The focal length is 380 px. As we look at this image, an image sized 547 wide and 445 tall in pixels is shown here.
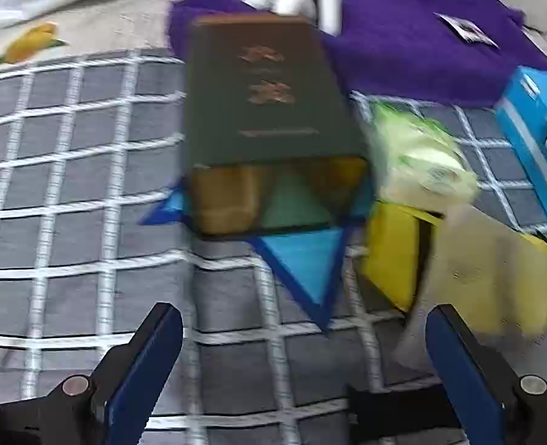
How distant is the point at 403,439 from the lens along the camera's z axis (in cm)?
14.5

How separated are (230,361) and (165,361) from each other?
0.219 feet

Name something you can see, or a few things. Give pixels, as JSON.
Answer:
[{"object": "purple towel", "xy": [407, 41]}]

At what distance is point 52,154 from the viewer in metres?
0.21

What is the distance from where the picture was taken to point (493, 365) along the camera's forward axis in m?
0.07

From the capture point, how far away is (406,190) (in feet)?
0.61

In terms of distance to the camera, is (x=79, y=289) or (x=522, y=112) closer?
(x=79, y=289)

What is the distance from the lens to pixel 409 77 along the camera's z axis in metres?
0.25

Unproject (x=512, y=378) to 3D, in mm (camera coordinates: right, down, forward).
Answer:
(54, 37, 68)

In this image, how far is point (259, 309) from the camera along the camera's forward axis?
0.17 metres

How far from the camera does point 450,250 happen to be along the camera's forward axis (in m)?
0.15

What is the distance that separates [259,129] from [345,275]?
3.36 inches

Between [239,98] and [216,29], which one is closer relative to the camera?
[239,98]

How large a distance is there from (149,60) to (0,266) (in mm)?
174

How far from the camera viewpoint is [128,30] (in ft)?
0.96

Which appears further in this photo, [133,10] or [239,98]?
[133,10]

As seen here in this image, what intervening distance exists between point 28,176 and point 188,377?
0.16 metres

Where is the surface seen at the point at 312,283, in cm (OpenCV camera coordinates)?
(1.9, 3.0, 18.4)
